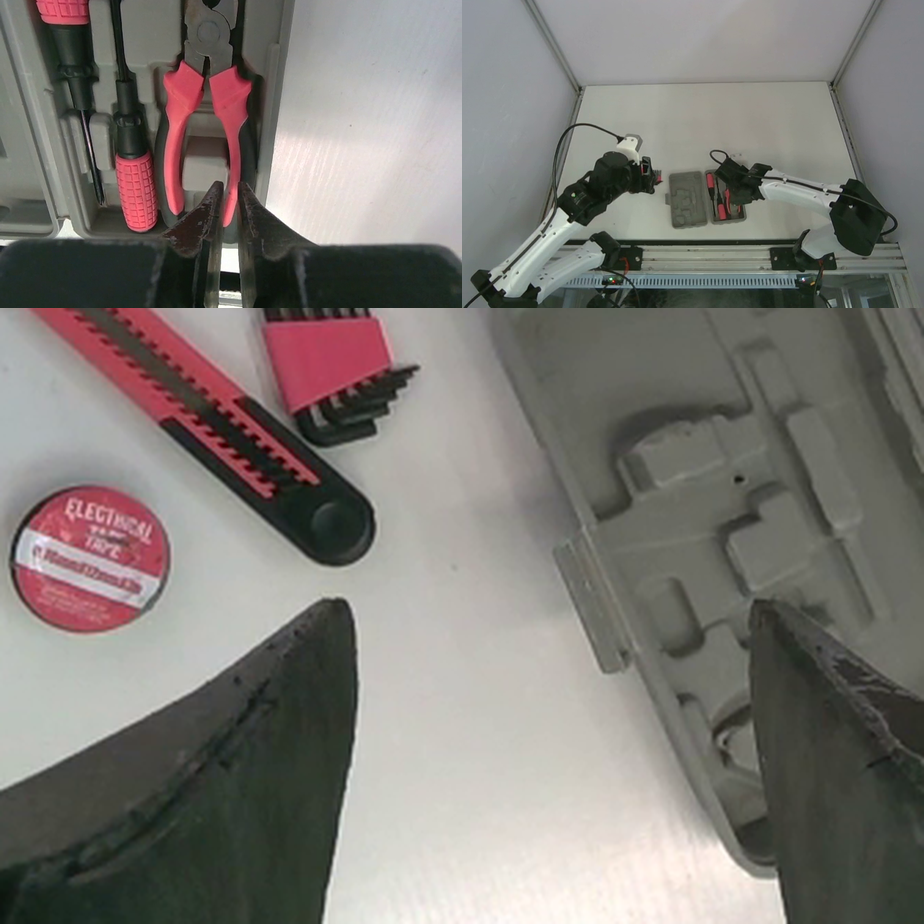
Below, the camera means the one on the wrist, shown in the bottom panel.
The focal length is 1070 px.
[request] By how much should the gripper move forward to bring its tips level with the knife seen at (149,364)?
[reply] 149 mm.
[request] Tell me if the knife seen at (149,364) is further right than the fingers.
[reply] No.
